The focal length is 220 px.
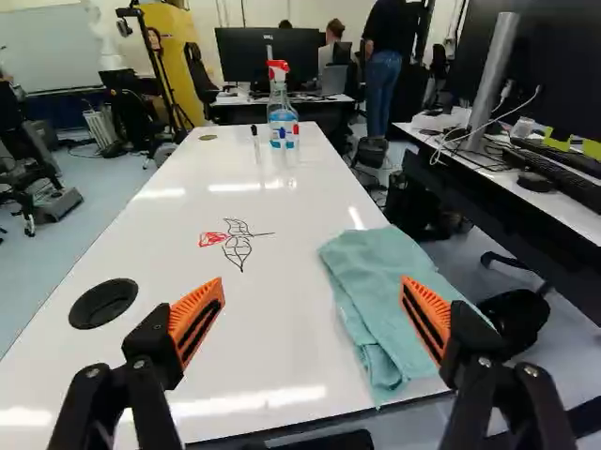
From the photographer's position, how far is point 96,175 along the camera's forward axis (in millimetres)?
2456

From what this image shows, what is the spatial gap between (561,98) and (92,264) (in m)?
0.97

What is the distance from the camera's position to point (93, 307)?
1.051ft

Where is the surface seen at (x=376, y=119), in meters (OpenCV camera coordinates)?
(0.681, -1.171, 2.294)

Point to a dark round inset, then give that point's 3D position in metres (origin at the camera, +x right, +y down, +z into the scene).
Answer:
(103,303), at (-0.303, 0.103, 0.325)

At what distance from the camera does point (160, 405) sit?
0.09m

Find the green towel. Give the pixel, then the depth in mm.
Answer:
(385,300), 301 mm

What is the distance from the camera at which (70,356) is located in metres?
0.27

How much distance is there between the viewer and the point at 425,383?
243 mm

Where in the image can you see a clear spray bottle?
(281,108)

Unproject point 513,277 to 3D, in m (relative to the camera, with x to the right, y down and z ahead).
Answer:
(1.229, 0.263, 1.336)

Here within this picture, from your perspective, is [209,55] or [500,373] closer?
[500,373]

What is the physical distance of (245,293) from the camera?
33.9 cm

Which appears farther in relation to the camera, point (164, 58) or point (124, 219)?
point (164, 58)

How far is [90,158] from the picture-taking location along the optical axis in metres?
2.90

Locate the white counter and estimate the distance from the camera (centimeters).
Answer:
[282, 347], 27.7 centimeters

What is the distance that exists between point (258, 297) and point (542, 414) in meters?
0.30

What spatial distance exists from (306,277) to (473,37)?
0.93 m

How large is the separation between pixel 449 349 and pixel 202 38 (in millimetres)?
5269

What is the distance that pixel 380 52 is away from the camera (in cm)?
211.6

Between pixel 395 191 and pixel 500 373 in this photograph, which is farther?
pixel 395 191
